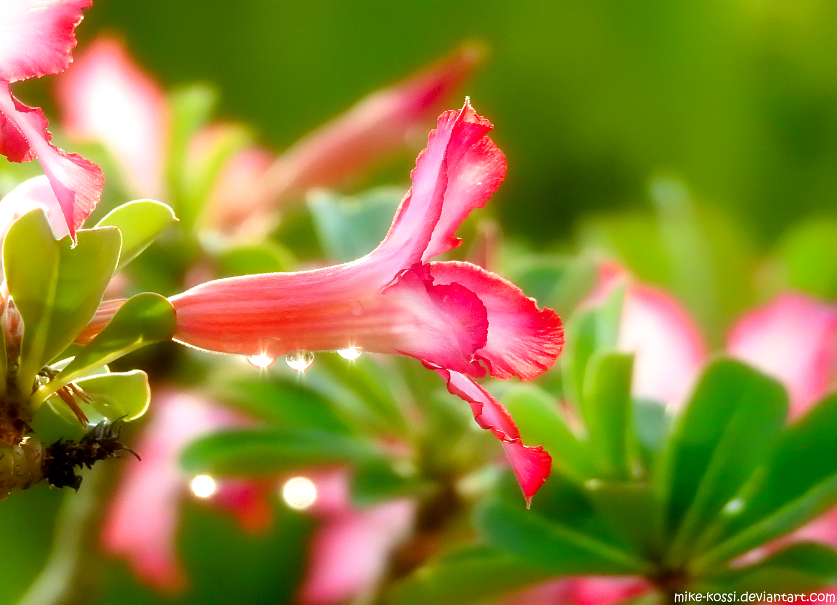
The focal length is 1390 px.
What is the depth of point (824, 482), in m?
0.24
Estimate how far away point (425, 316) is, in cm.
19.3
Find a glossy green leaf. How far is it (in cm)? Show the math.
Pixel: (720, 445)
Opposite edges: (671, 556), (755, 370)
Apparent span = sqrt((755 - 671)^2 + (556 - 370)^2) = 204 px
Physical span: about 3.6 cm
Depth = focal length * physical span / apparent span = 1390 * 3.6 / 204 = 24.5 cm
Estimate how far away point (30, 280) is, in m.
0.18
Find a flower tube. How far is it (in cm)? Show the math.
Pixel: (402, 295)
Opposite edges: (174, 301), (552, 311)
Apparent span = sqrt((552 - 174)^2 + (311 - 301)^2) = 378 px
Physical span: about 5.3 cm
Depth = focal length * physical span / apparent span = 1390 * 5.3 / 378 = 19.5 cm
